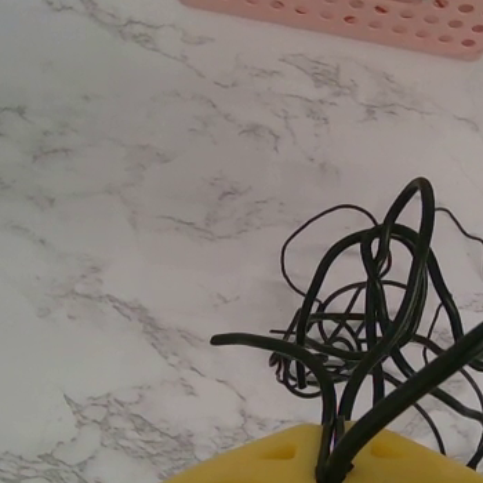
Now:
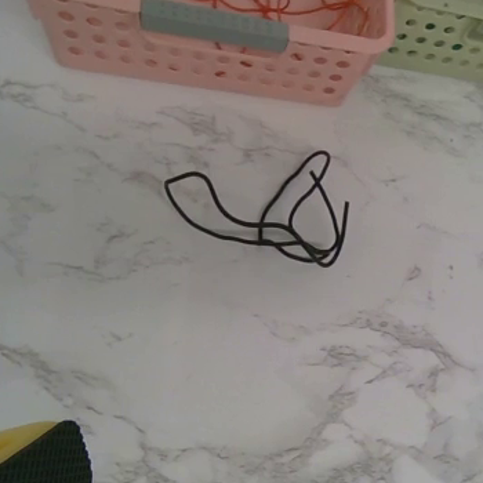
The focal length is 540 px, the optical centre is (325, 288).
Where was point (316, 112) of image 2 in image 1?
[449, 66]
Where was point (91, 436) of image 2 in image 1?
[193, 397]
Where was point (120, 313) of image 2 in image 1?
[229, 275]
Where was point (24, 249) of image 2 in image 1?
[138, 200]
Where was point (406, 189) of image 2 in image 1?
out of view
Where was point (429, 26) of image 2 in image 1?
out of view
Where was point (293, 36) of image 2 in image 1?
out of view
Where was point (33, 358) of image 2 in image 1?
[142, 313]
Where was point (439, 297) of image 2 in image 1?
out of view
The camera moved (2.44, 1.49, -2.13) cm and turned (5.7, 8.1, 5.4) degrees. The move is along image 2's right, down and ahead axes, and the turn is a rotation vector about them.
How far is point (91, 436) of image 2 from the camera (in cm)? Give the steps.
Same point in image 1: (193, 397)
Lens distortion: small
Corrected for the turn = (193, 397) rotated by (-5.7, -8.1, -5.4) degrees = (118, 477)
Parallax in y = 477 - 436 = 41 px
Pixels from centre = 477 - 288 = 189 px
Depth = (focal length * move down - pixels from centre * move ahead) / parallax = (540 * 1.49 - 189 * (-2.13)) / 41 = (804.6 - (-402.57)) / 41 = 1207.17 / 41 = 29.4 cm
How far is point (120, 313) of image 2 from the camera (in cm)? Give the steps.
Same point in image 1: (229, 275)
Lens distortion: small
Corrected for the turn = (229, 275) rotated by (-5.7, -8.1, -5.4) degrees = (149, 342)
Parallax in x = 149 - 120 = 29 px
Pixels from centre = 149 - 325 = -176 px
Depth = (focal length * move right - pixels from centre * move ahead) / parallax = (540 * 2.44 - (-176) * (-2.13)) / 29 = (1317.6 - 374.88) / 29 = 942.72 / 29 = 32.5 cm
